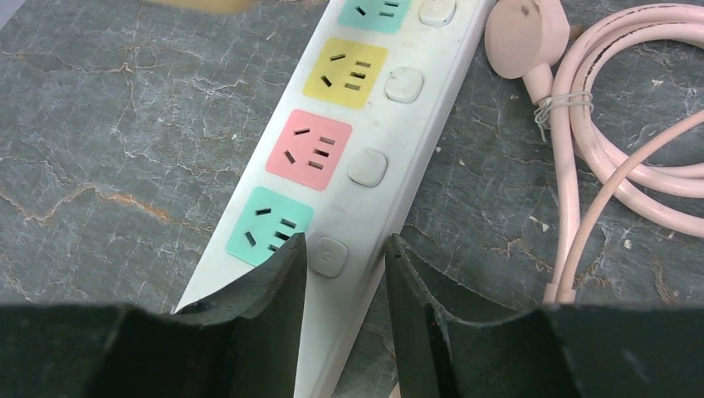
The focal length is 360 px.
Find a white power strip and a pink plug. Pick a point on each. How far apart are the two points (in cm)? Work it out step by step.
White power strip: at (329, 184), depth ≈ 15.9 cm
Pink plug: at (526, 35), depth ≈ 15.4 cm
Difference in the image plane ≈ 10.7 cm
Depth difference = 15.9 - 15.4 = 0.5 cm
Straight-line distance = √(difference in the image plane² + depth difference²) = √(10.7² + 0.5²) = 10.7 cm
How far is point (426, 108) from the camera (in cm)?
15.7
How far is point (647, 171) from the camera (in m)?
0.136
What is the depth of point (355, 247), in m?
0.149
